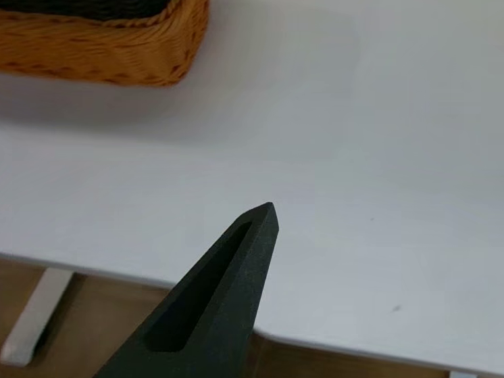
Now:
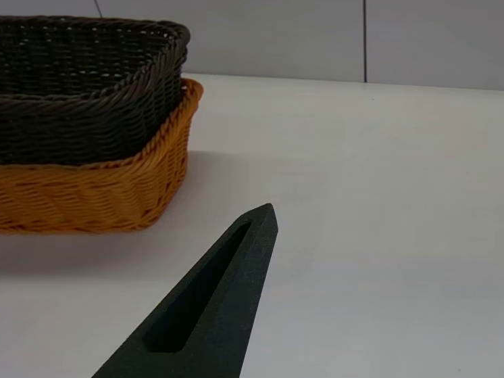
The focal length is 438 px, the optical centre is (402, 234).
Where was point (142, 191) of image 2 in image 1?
[169, 50]
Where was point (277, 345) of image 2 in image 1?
[307, 222]
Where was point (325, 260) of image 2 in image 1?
[351, 140]
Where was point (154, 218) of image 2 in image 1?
[183, 74]
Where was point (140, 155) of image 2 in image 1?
[166, 13]
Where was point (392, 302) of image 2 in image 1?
[412, 191]
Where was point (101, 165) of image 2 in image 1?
[127, 22]
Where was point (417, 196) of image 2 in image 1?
[447, 73]
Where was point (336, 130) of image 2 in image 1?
out of view
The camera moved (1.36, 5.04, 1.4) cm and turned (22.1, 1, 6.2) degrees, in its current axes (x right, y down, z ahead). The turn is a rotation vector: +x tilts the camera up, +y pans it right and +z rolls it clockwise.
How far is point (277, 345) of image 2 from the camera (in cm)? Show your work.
Match in image 1: (307, 222)
Lens distortion: small
With the camera's turn undone = (307, 222) rotated by (-22.1, -1, -6.2) degrees = (301, 410)
Disparity in y = 410 - 345 = 65 px
Pixels from centre = 410 - 234 = 176 px
Depth = (focal length * move down - pixels from centre * move ahead) / disparity = (438 * 5.04 - 176 * 1.4) / 65 = (2207.52 - 246.4) / 65 = 1961.12 / 65 = 30.2 cm
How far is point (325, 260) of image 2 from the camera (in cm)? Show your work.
Match in image 1: (351, 140)
Lens distortion: small
With the camera's turn undone = (351, 140) rotated by (-22.1, -1, -6.2) degrees = (343, 317)
Disparity in y = 317 - 260 = 57 px
Pixels from centre = 317 - 234 = 83 px
Depth = (focal length * move down - pixels from centre * move ahead) / disparity = (438 * 5.04 - 83 * 1.4) / 57 = (2207.52 - 116.2) / 57 = 2091.32 / 57 = 36.7 cm
